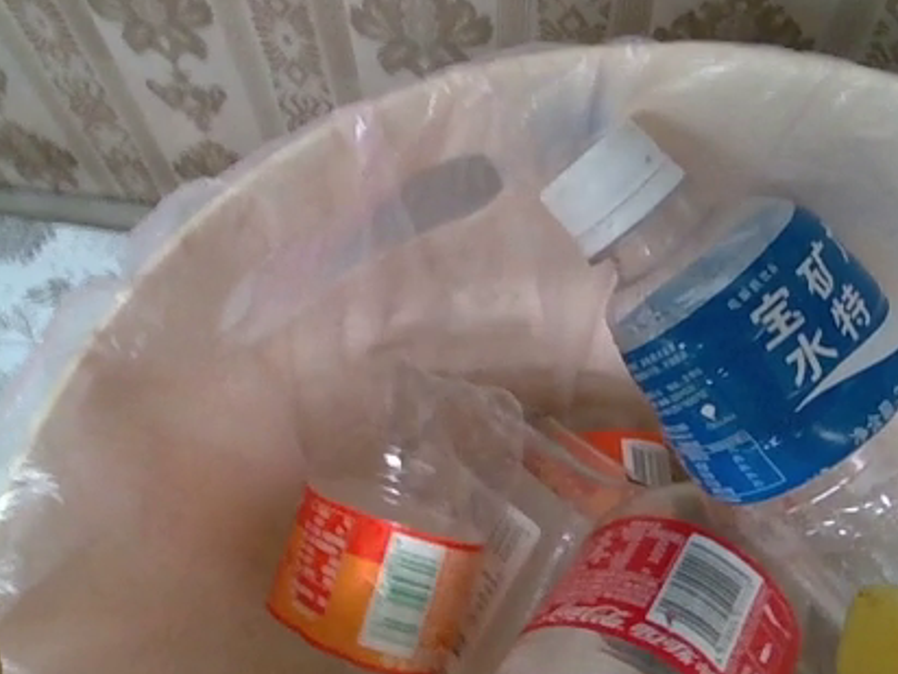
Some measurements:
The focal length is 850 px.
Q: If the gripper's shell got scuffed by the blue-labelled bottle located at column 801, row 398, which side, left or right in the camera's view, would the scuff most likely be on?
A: Right.
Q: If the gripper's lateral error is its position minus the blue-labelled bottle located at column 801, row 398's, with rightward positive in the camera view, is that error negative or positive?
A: Negative.
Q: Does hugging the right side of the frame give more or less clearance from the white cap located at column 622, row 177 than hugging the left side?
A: Less.
